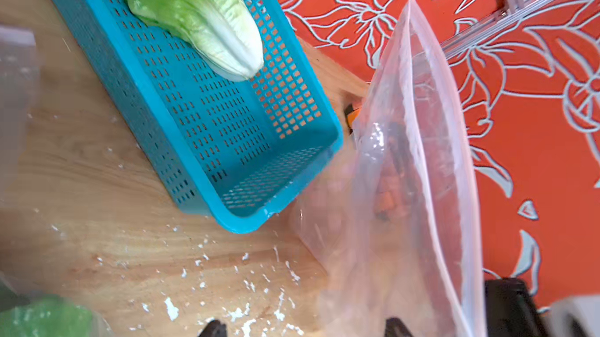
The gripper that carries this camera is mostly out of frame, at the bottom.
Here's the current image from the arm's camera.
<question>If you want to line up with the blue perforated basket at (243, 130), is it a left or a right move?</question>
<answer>I'm going with left.</answer>
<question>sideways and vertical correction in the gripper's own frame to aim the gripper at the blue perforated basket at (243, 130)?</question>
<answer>Shift 0.088 meters left and 0.063 meters down.</answer>
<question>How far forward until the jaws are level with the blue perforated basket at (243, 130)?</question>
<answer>Still 0.344 meters.</answer>
